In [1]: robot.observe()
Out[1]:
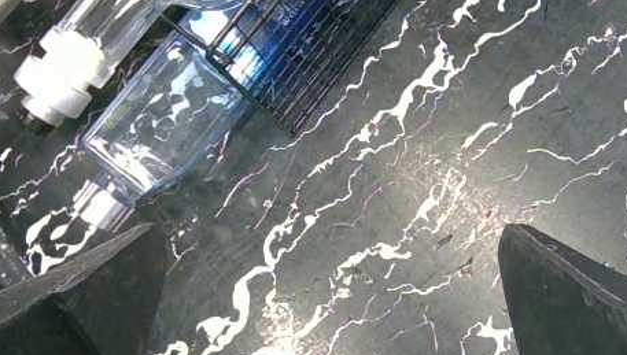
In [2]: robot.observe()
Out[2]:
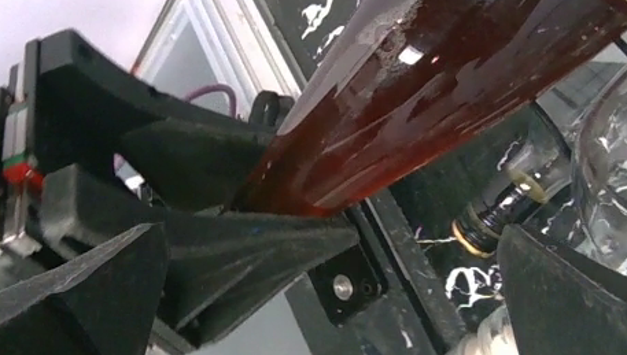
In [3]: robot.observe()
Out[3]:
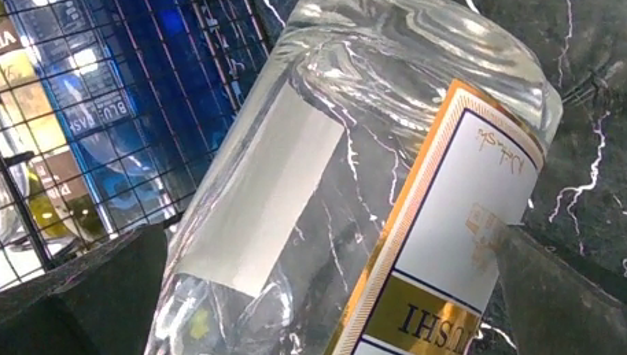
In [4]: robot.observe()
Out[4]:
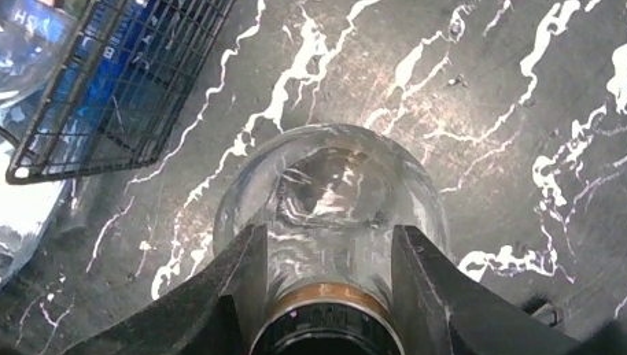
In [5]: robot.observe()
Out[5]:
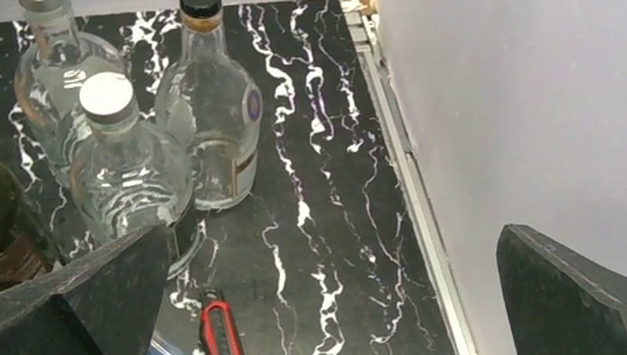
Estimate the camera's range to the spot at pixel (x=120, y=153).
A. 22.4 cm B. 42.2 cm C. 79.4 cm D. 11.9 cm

B

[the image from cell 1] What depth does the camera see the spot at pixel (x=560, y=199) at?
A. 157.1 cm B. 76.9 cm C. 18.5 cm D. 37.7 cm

D

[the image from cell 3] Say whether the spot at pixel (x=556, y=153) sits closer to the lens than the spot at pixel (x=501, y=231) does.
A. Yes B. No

B

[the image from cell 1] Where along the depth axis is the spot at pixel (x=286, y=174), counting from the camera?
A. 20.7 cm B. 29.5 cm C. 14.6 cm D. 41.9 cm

D

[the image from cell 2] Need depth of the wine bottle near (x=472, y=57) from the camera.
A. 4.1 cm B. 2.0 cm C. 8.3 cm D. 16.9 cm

D

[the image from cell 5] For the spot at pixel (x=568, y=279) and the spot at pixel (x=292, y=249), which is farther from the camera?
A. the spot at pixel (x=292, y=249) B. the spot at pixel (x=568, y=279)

A

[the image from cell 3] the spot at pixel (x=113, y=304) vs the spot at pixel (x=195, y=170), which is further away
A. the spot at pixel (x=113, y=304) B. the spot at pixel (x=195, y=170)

B

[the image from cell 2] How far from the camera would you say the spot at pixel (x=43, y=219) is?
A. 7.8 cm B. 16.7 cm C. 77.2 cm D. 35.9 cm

B

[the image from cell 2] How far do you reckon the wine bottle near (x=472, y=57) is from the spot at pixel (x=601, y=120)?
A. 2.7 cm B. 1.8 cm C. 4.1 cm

C

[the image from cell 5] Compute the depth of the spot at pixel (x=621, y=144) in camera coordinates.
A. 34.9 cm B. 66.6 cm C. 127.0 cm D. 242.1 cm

A

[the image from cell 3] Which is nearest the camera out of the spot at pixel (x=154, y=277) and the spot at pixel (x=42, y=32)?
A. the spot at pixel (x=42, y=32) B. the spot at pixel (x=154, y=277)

B

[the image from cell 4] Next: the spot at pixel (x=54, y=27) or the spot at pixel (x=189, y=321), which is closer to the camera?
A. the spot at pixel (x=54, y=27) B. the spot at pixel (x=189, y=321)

B

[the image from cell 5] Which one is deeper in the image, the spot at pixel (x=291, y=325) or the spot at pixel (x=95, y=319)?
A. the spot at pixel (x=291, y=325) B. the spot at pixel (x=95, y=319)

A

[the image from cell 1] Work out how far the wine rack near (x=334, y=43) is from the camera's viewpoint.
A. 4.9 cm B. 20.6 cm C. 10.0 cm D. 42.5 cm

D

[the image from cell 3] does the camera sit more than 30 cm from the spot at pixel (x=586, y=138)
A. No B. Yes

A

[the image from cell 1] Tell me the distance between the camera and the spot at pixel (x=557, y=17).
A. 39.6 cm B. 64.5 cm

A

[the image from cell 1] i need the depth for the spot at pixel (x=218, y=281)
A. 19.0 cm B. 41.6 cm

B

